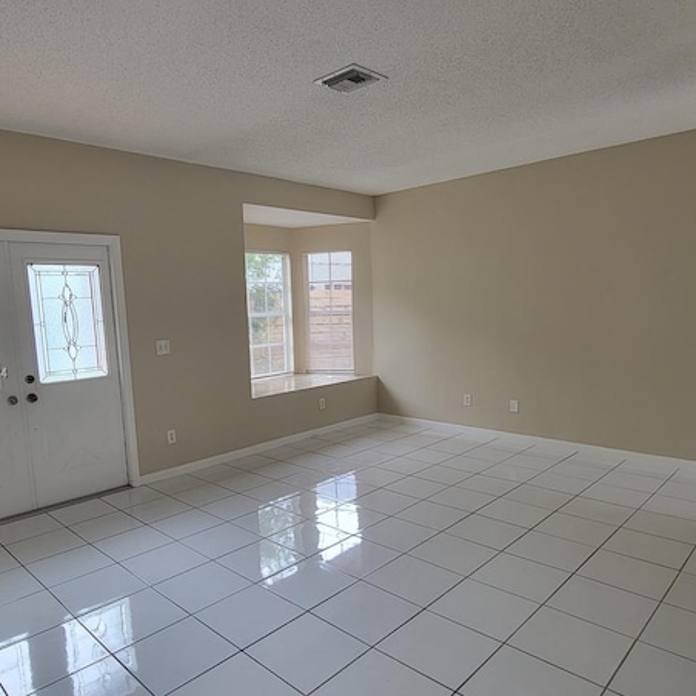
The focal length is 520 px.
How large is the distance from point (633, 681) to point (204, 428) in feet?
11.8

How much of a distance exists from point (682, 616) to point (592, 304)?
2.96 meters

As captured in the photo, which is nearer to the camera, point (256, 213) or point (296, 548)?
point (296, 548)

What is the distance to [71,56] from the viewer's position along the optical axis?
2461 millimetres

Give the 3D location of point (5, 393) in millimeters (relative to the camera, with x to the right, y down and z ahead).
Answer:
(-2380, 317, 3414)

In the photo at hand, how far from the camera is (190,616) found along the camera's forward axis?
2.38m

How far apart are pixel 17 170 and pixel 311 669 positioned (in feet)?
11.7

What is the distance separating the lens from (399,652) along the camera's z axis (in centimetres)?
215

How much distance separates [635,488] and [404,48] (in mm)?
3483

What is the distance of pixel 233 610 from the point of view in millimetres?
2427

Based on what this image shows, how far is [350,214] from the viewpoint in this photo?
19.9ft

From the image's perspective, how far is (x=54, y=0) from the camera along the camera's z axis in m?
2.02

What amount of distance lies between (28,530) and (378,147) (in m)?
3.83

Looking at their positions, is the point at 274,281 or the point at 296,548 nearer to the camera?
the point at 296,548

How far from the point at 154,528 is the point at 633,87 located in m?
4.06

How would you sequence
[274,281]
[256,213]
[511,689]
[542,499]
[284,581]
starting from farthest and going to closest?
[274,281] > [256,213] > [542,499] > [284,581] > [511,689]

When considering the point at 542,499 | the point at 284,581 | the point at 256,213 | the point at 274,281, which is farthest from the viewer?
the point at 274,281

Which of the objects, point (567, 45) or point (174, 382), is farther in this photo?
point (174, 382)

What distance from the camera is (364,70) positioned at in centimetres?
284

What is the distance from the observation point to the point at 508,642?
2228mm

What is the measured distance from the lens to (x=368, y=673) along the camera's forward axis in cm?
201

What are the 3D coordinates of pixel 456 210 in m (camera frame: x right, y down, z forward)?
(1.11, -1.43, 5.66)

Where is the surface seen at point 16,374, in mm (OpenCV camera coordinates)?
(-2332, 191, 3466)
